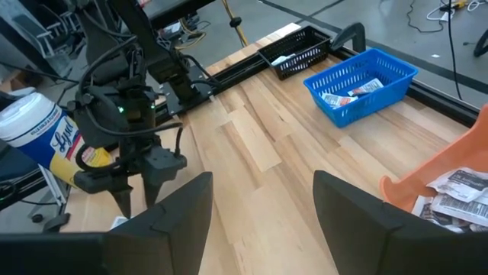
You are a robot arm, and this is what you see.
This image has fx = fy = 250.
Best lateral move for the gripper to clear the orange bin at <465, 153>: left.
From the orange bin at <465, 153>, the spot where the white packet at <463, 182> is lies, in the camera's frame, 2.0cm left, 3.3cm down and 1.9cm back.
